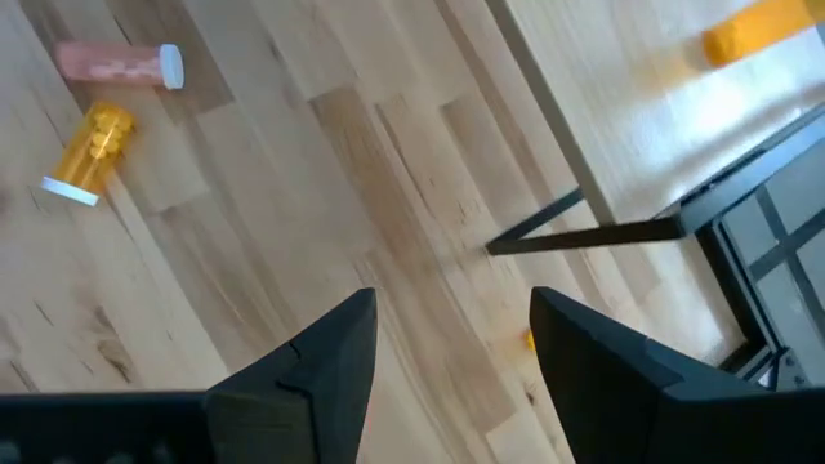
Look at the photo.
Q: Starting from the centre of the picture, which direction leads away from the white cap at (x=170, y=52), right or left?
A: right
Q: With the camera turned upside down around its lens axis, which side of the orange bottle at (x=771, y=19) would the pink medicine bottle at (x=112, y=63) be on, left or right?
A: right
Q: Which way, left or right in the camera's view, would the orange bottle at (x=771, y=19) move if kicked on the side turned away from the pink medicine bottle at (x=112, y=63)?
A: left
Q: Which half of the frame is the worse place to drop a tool that must not touch the white cap at (x=170, y=52), right or left?
A: left
